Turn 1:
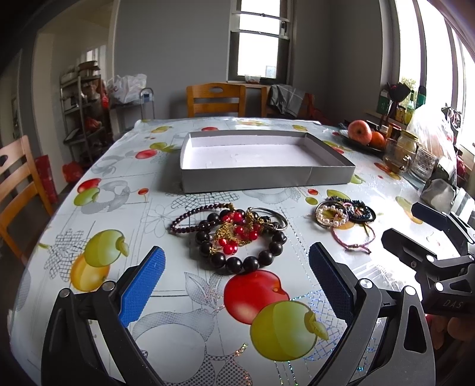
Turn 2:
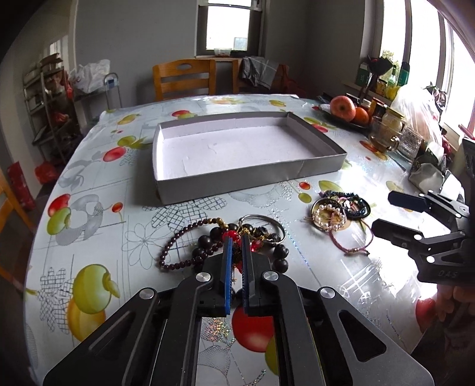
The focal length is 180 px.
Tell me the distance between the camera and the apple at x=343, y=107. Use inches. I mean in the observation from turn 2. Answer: about 17.7 in
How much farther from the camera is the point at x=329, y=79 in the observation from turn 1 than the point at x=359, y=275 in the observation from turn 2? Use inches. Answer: 42.7 in
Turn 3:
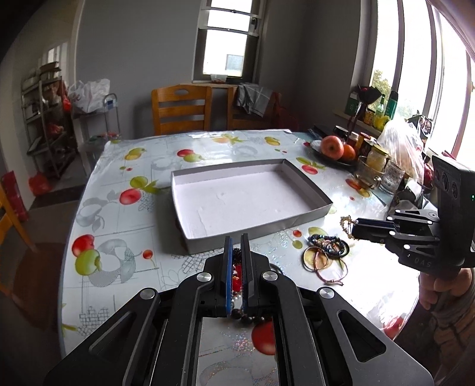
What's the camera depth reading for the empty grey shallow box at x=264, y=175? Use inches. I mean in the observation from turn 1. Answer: about 10.0 in
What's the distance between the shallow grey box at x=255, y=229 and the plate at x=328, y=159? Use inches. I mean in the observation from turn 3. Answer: about 18.2 in
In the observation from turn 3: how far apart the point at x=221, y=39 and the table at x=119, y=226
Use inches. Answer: about 60.1 in
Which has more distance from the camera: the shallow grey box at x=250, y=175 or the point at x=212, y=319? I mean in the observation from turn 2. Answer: the shallow grey box at x=250, y=175
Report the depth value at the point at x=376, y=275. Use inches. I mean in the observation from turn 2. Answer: about 5.8 in
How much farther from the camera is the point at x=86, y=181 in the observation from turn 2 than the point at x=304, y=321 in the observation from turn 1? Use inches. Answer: 4.7 in
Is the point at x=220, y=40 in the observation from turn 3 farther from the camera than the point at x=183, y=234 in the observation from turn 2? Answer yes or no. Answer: yes
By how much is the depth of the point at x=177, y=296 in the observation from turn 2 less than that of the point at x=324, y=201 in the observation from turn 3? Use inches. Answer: 12.0 in
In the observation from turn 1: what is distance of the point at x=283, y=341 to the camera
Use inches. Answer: about 4.0 in
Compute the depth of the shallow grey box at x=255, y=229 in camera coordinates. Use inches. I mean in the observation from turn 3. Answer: about 11.0 in
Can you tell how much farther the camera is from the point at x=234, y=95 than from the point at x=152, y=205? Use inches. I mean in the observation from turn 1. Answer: about 37.5 in
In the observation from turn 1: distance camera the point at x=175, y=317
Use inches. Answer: about 4.5 in
